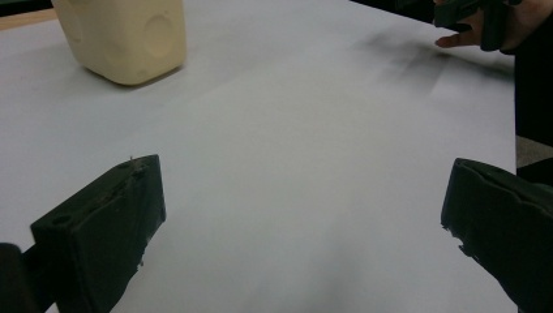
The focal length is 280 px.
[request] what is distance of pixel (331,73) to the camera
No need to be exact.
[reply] About 323 mm
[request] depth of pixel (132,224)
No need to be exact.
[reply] About 70 mm
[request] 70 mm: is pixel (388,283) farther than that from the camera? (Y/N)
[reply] Y
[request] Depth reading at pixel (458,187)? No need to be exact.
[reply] About 80 mm
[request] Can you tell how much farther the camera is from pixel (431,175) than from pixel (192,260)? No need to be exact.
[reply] About 72 mm
